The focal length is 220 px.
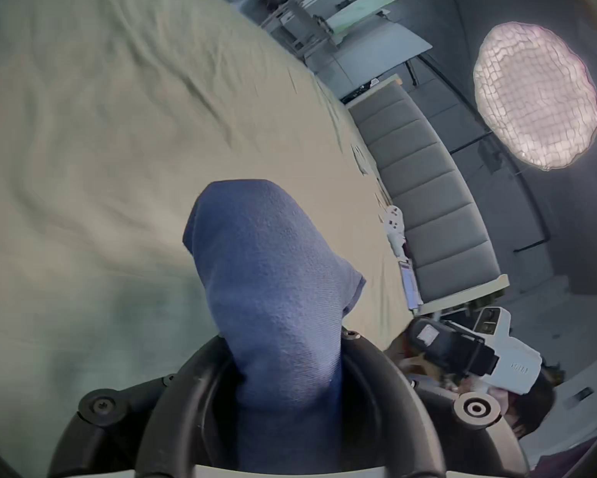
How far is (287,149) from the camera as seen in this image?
0.34 meters

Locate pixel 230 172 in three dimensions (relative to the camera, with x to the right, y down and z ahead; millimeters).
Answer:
(-71, -69, 215)

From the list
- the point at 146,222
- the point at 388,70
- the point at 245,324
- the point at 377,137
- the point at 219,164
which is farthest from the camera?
the point at 388,70

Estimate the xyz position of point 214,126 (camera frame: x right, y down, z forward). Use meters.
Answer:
(-0.095, -0.128, 0.215)

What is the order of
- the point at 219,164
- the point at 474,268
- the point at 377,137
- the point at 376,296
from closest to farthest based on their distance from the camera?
the point at 219,164, the point at 376,296, the point at 474,268, the point at 377,137

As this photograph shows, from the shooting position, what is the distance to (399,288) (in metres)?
0.59

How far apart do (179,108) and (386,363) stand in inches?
10.39

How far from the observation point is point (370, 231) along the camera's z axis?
534mm

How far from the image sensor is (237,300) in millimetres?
73

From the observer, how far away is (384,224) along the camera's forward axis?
0.68 meters

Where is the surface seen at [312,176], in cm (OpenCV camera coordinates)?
(2.5, -11.1, 37.7)

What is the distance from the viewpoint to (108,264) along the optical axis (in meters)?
0.10

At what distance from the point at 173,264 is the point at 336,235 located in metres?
0.28

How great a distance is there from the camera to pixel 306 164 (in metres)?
0.38

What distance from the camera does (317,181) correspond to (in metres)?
0.39

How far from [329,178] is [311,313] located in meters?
0.40

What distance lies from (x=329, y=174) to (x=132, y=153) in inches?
14.85

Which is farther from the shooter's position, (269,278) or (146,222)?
(146,222)

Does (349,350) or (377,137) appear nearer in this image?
(349,350)

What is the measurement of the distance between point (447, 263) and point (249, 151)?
2.744ft

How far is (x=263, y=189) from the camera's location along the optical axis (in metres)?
0.09

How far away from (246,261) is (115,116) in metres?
0.18

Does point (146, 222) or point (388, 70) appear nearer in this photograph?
point (146, 222)
